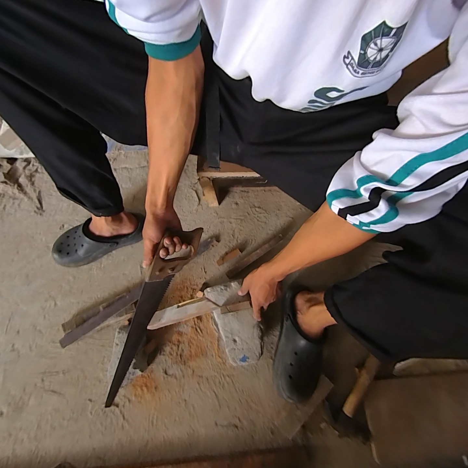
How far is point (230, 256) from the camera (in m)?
0.669
